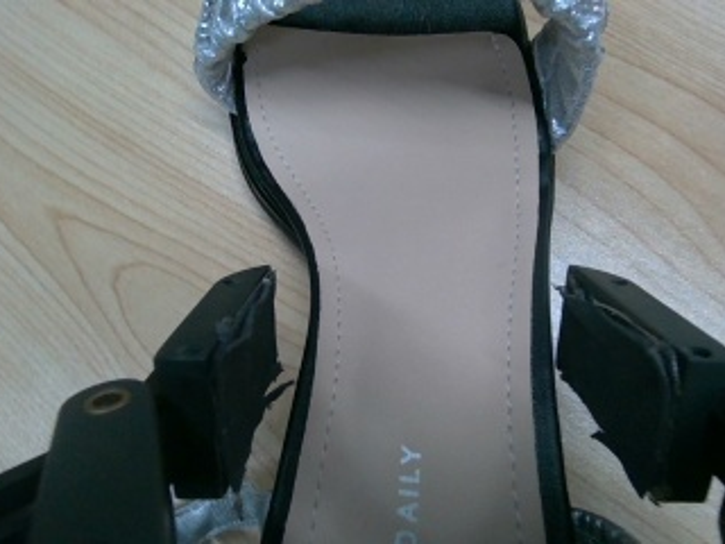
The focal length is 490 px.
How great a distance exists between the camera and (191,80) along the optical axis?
15.8 cm

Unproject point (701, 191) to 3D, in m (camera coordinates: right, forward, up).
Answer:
(0.091, 0.129, 0.022)

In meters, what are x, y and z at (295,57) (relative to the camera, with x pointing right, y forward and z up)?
(-0.018, 0.136, 0.059)

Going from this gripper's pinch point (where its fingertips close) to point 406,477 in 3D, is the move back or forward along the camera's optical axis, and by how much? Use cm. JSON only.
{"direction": "back", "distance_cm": 2.5}

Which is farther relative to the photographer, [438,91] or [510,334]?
[438,91]

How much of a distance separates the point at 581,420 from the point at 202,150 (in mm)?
131

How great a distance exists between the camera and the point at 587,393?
0.085 metres

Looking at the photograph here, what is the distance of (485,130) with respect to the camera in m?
0.120

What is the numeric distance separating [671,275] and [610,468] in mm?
52

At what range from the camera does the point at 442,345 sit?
0.098 m

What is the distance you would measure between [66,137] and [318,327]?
4.69 inches

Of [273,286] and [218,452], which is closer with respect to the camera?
[218,452]

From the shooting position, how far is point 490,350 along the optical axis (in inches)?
3.82

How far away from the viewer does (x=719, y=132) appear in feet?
0.432

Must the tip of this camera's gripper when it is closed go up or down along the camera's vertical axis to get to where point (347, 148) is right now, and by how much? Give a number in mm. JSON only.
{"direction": "up", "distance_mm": 38}

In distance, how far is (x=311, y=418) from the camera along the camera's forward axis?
94mm

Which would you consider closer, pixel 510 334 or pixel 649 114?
pixel 510 334

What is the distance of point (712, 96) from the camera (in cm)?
13.4

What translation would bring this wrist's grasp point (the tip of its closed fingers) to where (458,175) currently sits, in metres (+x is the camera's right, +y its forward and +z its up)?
(0.011, 0.005, 0.029)

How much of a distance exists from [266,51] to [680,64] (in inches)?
4.65

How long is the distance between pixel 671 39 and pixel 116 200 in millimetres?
172

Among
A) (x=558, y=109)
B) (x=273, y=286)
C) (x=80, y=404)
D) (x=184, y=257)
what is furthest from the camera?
(x=184, y=257)

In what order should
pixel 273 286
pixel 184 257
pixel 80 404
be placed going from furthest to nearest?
pixel 184 257, pixel 273 286, pixel 80 404

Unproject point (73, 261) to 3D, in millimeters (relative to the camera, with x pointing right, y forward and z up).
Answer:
(-87, 150, 3)

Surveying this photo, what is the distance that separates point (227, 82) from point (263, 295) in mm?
77

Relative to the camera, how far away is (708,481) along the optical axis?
0.068 m

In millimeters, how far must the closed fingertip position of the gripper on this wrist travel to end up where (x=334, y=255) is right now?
21
